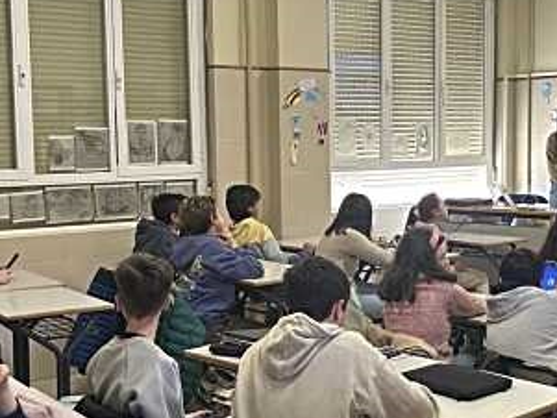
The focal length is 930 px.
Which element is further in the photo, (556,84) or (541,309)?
(556,84)

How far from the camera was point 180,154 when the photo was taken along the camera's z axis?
244 inches

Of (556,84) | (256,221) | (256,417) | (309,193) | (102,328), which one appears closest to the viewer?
(256,417)

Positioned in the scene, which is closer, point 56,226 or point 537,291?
point 537,291

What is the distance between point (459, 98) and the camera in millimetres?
7973

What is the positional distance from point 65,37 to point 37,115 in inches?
19.8

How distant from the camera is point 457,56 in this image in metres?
7.91

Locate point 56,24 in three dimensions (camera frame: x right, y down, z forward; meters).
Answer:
(-1.33, -1.11, 5.68)

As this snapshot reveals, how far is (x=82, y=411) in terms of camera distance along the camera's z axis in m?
2.53

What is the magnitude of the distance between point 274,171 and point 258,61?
76cm

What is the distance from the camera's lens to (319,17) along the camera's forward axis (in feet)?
21.3

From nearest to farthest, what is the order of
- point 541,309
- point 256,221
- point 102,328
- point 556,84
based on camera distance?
point 541,309 → point 102,328 → point 256,221 → point 556,84

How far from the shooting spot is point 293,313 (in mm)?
2506

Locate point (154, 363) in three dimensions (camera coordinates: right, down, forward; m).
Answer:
(-0.32, 0.41, 2.49)

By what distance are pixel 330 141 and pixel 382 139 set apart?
879 mm

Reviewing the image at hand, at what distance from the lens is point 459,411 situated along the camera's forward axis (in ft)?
8.21

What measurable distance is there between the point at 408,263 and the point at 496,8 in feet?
16.4

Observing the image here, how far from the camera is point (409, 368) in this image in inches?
114

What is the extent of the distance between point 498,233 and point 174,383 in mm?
4395

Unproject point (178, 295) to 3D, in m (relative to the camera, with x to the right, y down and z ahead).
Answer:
(-0.41, 0.36, 3.92)

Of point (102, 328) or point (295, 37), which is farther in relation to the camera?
point (295, 37)

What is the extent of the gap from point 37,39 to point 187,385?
2906 mm

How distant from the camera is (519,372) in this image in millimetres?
3129
